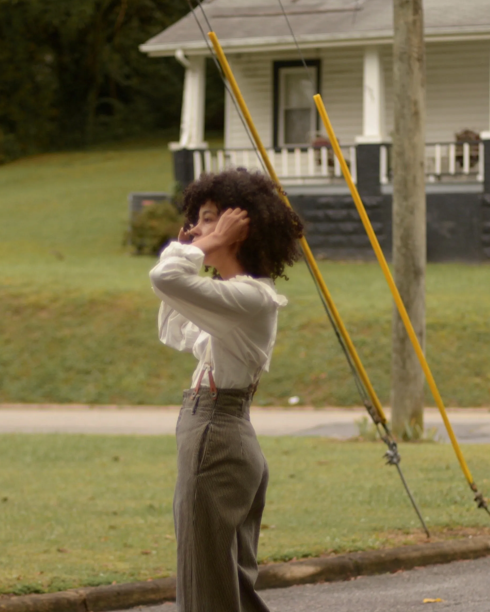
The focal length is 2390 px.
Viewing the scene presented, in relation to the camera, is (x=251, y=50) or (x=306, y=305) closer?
(x=306, y=305)

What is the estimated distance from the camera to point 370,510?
18071mm

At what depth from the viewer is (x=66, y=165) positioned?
75570 mm

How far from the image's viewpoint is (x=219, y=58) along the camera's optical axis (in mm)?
13249

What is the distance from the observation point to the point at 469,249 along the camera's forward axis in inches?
1794

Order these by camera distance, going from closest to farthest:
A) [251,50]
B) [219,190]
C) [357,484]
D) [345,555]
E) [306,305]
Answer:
1. [219,190]
2. [345,555]
3. [357,484]
4. [306,305]
5. [251,50]

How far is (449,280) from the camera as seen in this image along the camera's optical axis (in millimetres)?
40435

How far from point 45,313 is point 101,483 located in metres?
17.0

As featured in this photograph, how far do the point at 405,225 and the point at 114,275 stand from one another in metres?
18.3

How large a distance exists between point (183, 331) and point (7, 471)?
1445 cm

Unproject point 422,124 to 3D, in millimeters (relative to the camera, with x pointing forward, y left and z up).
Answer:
(25136, -1865, 1904)

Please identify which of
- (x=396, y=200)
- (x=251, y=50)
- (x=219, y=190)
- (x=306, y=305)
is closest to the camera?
(x=219, y=190)

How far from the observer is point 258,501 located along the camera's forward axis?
7920 mm

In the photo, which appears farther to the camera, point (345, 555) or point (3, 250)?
point (3, 250)

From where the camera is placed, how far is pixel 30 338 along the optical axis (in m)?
36.3

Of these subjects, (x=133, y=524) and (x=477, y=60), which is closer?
(x=133, y=524)

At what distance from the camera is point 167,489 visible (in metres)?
20.1

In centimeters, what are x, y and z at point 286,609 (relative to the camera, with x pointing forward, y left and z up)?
(1311, -23, -167)

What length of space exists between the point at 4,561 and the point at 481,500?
3565mm

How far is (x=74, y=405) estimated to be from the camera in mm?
32747

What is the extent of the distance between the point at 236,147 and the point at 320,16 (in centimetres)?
516

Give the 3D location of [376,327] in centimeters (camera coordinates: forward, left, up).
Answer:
(3438, -190, -31)

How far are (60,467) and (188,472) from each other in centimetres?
1508
